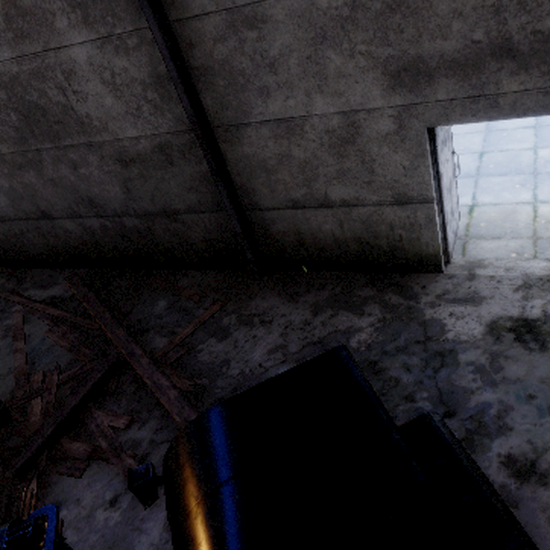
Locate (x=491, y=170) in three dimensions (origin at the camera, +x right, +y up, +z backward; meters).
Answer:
(4.11, 1.95, -8.69)

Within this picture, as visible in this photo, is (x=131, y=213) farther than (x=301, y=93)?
Yes

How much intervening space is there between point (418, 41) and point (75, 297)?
7.36 m

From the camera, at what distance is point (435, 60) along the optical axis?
498cm

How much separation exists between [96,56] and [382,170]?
409cm

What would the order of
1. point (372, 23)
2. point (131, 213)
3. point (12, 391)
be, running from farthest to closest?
point (131, 213) > point (12, 391) > point (372, 23)

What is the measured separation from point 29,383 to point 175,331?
219cm

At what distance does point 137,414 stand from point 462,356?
4135 mm

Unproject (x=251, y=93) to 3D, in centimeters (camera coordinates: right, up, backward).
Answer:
(-25, 228, -615)

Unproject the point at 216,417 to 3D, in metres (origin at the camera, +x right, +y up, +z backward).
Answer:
(-0.31, -0.81, -2.85)

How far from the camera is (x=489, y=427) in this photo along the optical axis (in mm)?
4696

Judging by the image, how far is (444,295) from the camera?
638cm

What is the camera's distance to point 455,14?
183 inches

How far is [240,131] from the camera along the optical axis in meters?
6.59

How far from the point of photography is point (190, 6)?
18.9 feet

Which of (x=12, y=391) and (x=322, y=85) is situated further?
(x=12, y=391)

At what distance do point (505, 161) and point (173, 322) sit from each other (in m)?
6.68

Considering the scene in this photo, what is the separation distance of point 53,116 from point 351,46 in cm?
486

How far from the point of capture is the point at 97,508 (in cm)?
556

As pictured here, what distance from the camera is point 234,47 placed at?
19.2ft

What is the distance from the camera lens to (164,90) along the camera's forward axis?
6664 millimetres

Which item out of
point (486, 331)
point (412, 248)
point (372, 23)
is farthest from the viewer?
point (412, 248)

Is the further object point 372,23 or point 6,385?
point 6,385
